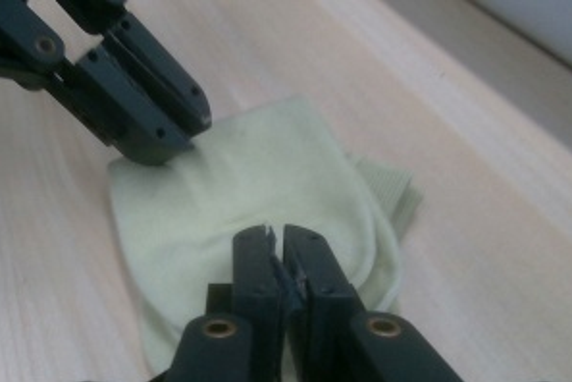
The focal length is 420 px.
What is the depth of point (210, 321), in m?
0.067
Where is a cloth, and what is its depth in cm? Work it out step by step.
Position in the image: (253, 190)
Edges: (126, 260), (410, 187)
Size in the image = √((410 − 126)² + (260 − 187)²) = 293 px
Physical size ≈ 10.1 cm
Depth = focal length × physical size / size in the image = 420 × 10.1 / 293 = 14.5 cm
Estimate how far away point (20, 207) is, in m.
0.166
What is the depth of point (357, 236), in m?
0.121
